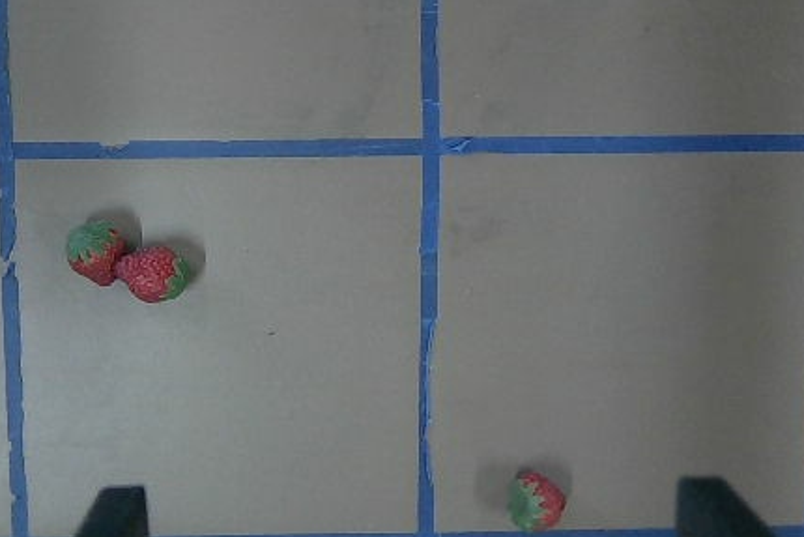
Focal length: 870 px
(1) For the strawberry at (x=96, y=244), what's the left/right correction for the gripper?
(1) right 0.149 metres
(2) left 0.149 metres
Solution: 2
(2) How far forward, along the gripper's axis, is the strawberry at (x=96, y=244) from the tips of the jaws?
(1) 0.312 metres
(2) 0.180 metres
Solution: 1
